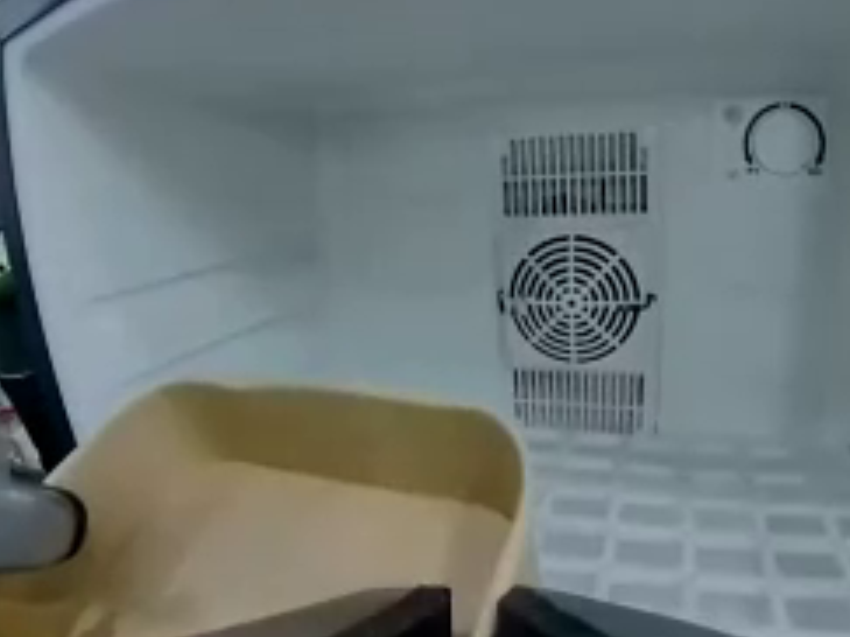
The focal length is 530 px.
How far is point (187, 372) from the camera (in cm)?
25.9
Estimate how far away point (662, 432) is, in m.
0.332
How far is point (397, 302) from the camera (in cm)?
36.9
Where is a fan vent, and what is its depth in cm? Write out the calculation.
Position in the image: (550, 173)
Edge pixels: (501, 176), (647, 172)
Size in pixels = √((647 − 501)² + (176 − 172)²) = 146 px
Actual size ≈ 8.8 cm
Depth = focal length × actual size / size in pixels = 530 × 8.8 / 146 = 31.9 cm
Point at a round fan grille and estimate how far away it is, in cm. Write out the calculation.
Position in the image: (575, 292)
Edge pixels: (528, 252), (622, 346)
Size in pixels = √((622 − 528)² + (346 − 252)²) = 133 px
Actual size ≈ 8.1 cm
Depth = focal length × actual size / size in pixels = 530 × 8.1 / 133 = 32.3 cm
